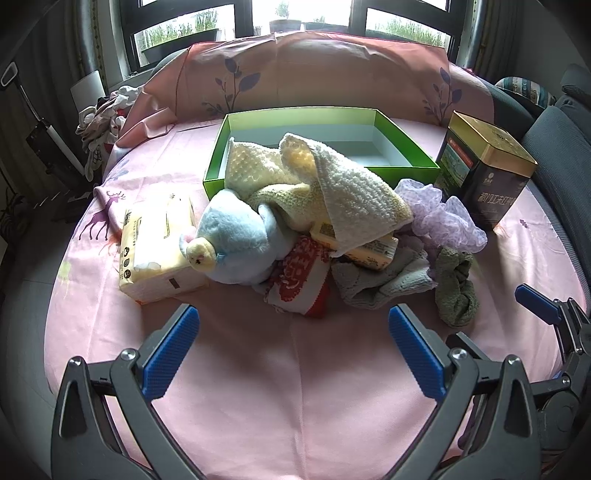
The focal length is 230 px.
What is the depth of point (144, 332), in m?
0.18
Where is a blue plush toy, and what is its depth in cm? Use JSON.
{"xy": [233, 244], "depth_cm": 15.3}
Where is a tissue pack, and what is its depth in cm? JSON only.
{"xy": [155, 244], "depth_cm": 18.2}
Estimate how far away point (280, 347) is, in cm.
18.2
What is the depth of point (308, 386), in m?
0.16
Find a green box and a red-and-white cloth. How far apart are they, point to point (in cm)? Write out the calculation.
Green box: at (251, 122), depth ≈ 33.8 cm
Red-and-white cloth: at (299, 277), depth ≈ 18.8 cm
Difference in the image plane ≈ 24.2 cm
Depth difference = 33.8 − 18.8 = 15.0 cm
Straight-line distance = √(difference in the image plane² + depth difference²) = √(24.2² + 15.0²) = 28.5 cm
